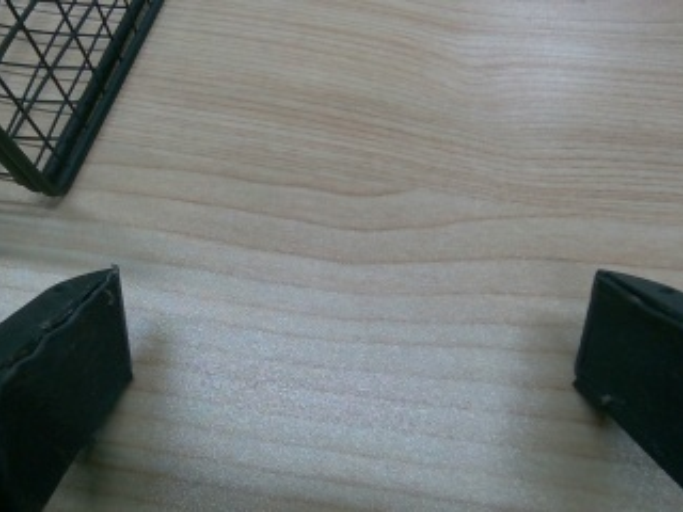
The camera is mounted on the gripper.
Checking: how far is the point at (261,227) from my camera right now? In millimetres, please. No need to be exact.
111 millimeters.
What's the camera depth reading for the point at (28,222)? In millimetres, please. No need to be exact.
108 millimeters.
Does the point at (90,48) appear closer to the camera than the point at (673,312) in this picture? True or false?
False.
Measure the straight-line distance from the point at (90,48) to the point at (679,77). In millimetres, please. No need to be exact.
172 millimeters.
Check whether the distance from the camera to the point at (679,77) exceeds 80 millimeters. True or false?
True.
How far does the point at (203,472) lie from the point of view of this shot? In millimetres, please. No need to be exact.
86 millimeters.
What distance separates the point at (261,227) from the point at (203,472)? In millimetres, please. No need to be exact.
54 millimeters.
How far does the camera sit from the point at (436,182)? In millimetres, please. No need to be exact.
119 millimeters.
